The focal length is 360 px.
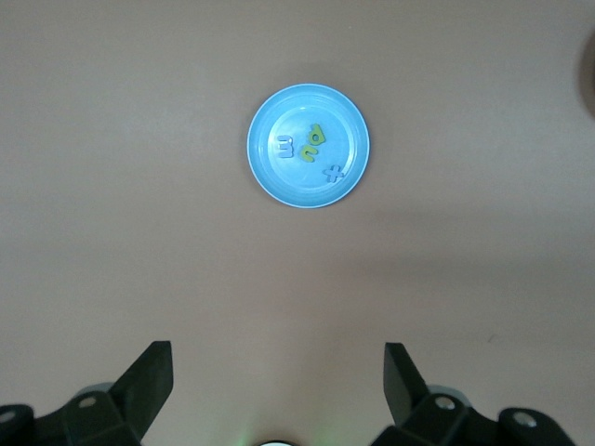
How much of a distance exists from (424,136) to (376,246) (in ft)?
0.67

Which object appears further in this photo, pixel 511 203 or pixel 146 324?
pixel 146 324

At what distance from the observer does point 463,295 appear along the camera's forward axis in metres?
0.65

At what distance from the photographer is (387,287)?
0.65 metres

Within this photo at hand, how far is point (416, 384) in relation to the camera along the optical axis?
0.381ft

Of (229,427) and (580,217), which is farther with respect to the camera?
(229,427)

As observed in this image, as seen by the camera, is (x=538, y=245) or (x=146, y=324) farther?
(x=146, y=324)

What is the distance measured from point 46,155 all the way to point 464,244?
75.0 centimetres

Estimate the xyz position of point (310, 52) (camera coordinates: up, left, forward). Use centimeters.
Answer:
(28.4, -1.7, 58.3)

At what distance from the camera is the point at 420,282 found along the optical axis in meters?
0.65

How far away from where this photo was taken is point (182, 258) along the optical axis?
0.65 meters

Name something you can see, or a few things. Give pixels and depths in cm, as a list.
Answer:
- blue plate (265, 177): 60.6 cm

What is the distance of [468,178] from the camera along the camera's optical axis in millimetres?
611

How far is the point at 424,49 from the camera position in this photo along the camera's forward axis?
0.58 meters

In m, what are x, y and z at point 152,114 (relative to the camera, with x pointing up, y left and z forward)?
(0.191, 0.250, 0.608)

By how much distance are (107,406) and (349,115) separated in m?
0.55

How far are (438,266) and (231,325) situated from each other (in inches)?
15.50

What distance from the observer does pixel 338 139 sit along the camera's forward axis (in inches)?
23.60
